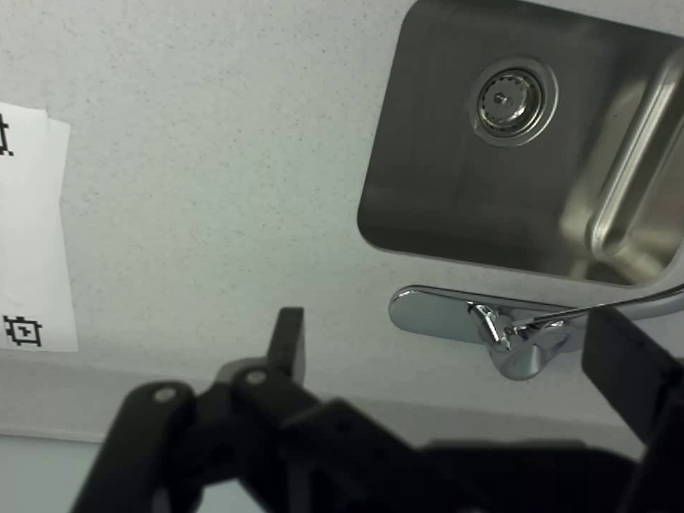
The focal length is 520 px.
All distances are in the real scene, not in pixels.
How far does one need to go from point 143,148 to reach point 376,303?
0.301 metres

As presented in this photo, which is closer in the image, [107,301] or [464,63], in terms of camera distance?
[107,301]

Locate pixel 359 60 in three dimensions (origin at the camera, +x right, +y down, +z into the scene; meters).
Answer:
(0.016, -0.183, 0.490)

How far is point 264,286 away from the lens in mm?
592

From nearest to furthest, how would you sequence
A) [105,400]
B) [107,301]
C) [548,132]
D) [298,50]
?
[298,50] → [107,301] → [105,400] → [548,132]

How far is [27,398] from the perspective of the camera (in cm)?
63.7

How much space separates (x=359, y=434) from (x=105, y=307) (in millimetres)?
571

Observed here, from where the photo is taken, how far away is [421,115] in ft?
2.212

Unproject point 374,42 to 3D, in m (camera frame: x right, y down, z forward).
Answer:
(0.030, -0.198, 0.484)

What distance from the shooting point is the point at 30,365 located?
62.0cm

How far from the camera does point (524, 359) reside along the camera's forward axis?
0.520 m

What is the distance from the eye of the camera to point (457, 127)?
0.688 m

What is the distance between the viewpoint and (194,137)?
20.17 inches

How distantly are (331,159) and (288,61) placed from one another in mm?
102

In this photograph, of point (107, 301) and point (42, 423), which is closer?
point (107, 301)

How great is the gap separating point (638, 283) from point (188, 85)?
0.560 metres

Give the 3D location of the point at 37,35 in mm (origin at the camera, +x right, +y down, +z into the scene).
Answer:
(-271, -196, 464)

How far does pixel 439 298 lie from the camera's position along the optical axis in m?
0.598

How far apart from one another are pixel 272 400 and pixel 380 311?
512 millimetres

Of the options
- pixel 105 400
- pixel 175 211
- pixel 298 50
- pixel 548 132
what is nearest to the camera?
pixel 298 50

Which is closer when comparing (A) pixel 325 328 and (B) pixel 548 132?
(A) pixel 325 328

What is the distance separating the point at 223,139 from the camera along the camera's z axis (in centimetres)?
51.5

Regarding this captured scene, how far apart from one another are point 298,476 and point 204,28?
1.513ft
